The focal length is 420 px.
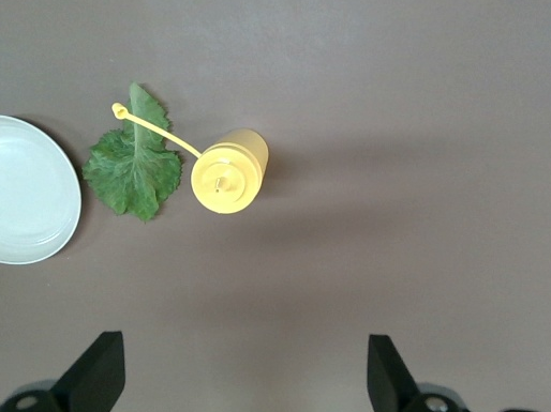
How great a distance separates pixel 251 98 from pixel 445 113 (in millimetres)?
242

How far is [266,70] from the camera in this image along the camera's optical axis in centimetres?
50.2

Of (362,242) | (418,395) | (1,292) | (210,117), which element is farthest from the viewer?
(1,292)

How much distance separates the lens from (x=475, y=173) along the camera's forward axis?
1.740 ft

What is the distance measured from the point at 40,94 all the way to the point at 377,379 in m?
0.55

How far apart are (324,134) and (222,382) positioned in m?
0.40

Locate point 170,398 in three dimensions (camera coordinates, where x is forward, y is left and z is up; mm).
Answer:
(639, 160, -295)

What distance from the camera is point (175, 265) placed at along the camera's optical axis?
1.899ft

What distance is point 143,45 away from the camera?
499mm

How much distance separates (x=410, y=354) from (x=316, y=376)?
0.14m

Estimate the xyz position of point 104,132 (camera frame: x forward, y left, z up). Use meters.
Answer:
(0.530, 0.220, 0.095)

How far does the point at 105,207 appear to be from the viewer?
559 mm

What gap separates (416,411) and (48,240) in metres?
0.57

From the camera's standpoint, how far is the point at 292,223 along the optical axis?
55.6cm

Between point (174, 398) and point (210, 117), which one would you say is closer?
point (210, 117)

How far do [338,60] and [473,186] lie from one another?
239 mm

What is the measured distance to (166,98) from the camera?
0.52m

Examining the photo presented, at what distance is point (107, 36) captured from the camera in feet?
1.63

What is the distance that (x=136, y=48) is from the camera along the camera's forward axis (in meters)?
0.50

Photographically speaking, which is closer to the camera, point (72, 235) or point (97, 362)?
point (97, 362)

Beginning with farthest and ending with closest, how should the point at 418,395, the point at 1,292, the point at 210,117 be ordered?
the point at 1,292
the point at 210,117
the point at 418,395

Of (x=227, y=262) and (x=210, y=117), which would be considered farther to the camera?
(x=227, y=262)

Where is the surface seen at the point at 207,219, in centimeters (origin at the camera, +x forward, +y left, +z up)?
(55.9, 9.1, -1.8)
